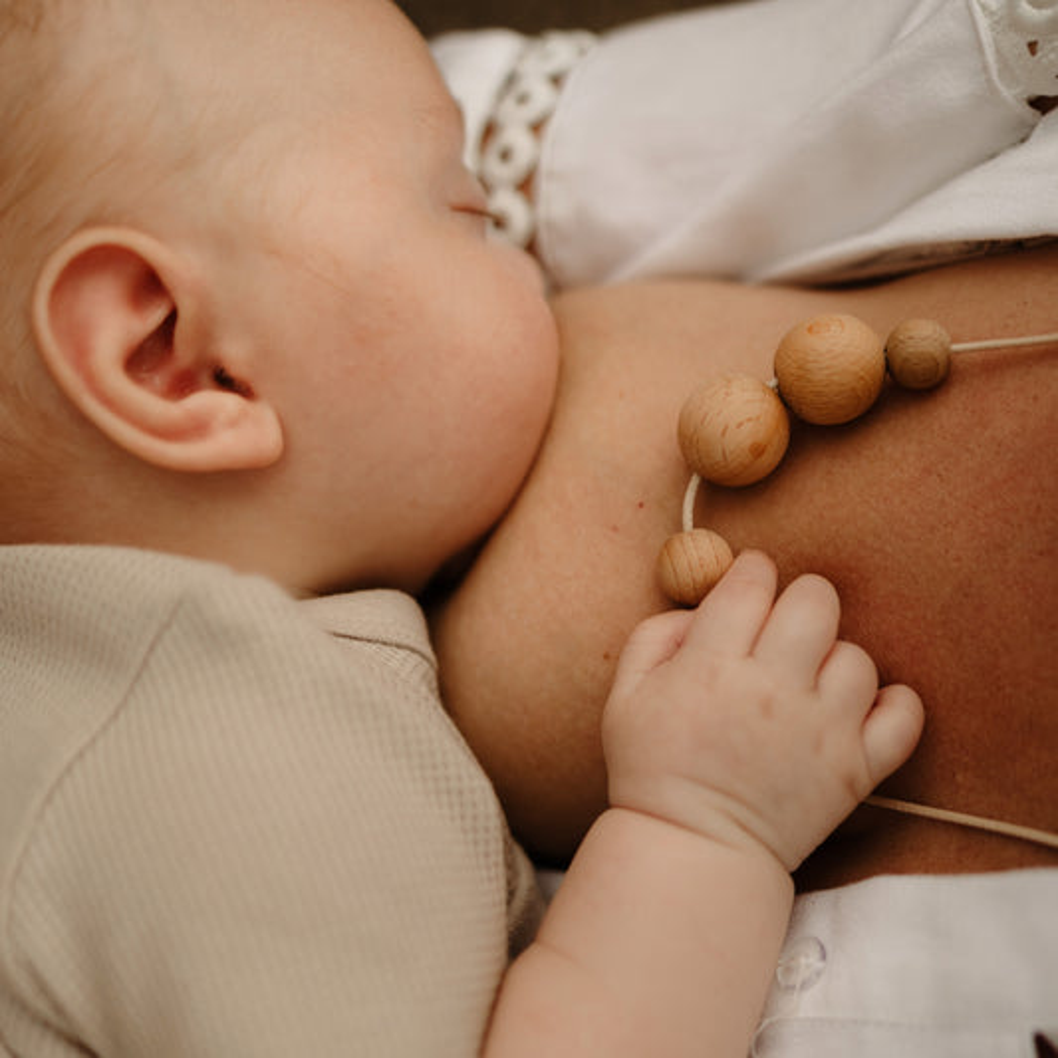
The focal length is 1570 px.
the wooden bead near (733, 429) observed depth - 0.28 meters
range to the large wooden bead near (830, 368) - 0.28 meters
the spot at pixel (971, 612) range from camera - 0.27 meters
the spot at pixel (102, 779) camera range - 0.27 meters
